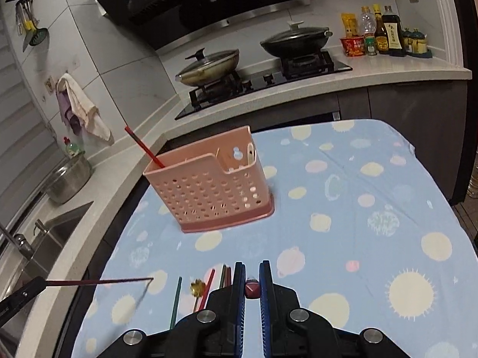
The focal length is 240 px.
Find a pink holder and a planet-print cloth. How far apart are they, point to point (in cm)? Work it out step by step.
Pink holder: at (213, 188), depth ≈ 36.8 cm
Planet-print cloth: at (386, 184), depth ≈ 36.6 cm
Gap in the image plane ≈ 29.3 cm
Depth gap = 36.8 - 36.6 = 0.2 cm
Distance = sqrt(gap in the image plane^2 + depth gap^2) = sqrt(29.3^2 + 0.2^2) = 29.3 cm
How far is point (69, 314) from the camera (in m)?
0.360
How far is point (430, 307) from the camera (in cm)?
20.5
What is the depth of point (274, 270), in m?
0.323
